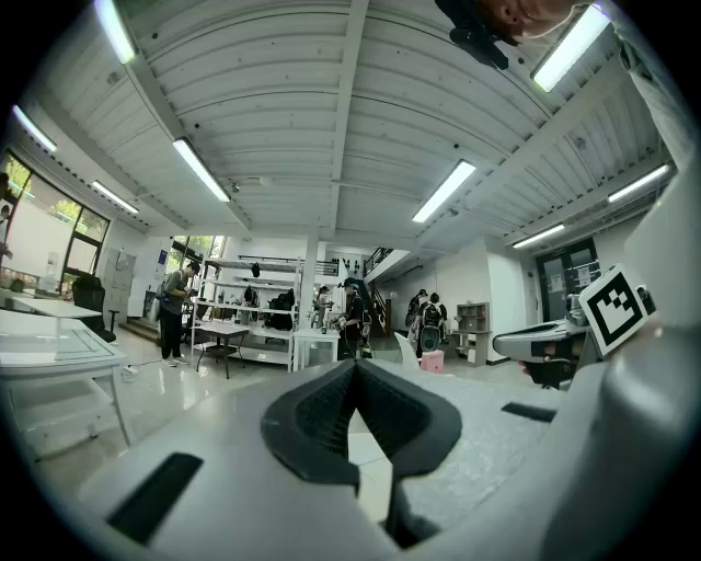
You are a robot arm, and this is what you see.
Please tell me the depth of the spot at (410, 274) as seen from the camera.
542.5 cm.
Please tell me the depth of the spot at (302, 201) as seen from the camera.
268.1 cm.
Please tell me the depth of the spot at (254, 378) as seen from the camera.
195.8 cm.
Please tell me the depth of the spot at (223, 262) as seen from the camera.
287.1 cm.
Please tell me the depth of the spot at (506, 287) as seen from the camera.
307.1 cm.
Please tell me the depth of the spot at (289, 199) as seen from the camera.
265.2 cm.
